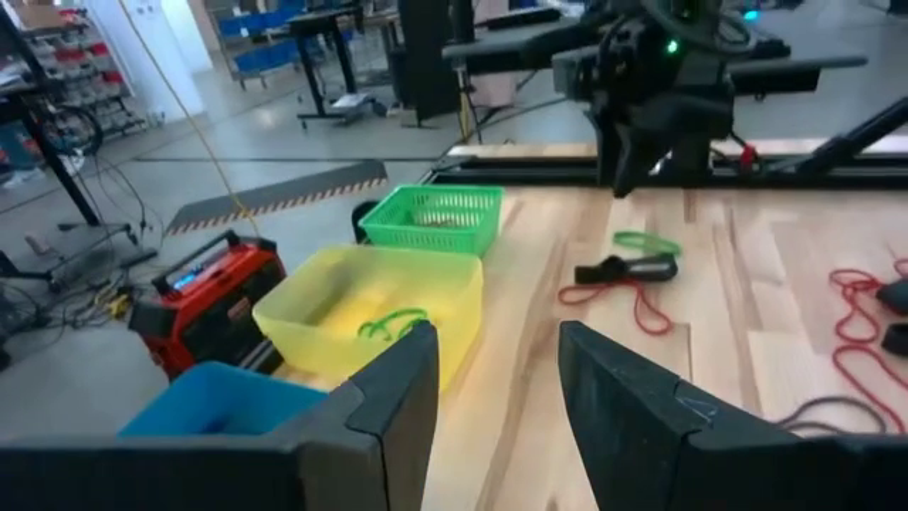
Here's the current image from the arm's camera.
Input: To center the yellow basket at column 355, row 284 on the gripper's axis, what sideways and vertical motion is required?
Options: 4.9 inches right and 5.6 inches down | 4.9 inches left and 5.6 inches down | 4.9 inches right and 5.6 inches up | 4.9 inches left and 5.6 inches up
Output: 4.9 inches left and 5.6 inches down
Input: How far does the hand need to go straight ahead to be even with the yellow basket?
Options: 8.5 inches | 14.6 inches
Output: 14.6 inches
